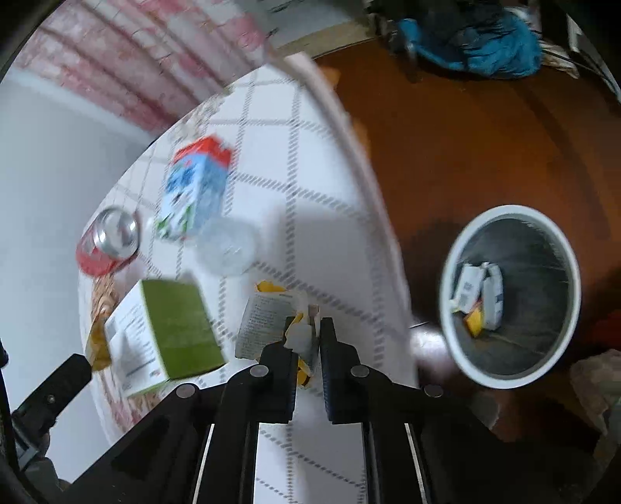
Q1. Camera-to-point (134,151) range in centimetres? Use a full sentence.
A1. Point (134,151) appears at a camera distance of 81.7 cm.

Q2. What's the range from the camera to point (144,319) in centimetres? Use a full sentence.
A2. Looking through the camera, point (144,319) is about 11.7 cm away.

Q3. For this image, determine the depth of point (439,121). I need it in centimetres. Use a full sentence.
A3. The depth of point (439,121) is 52.8 cm.

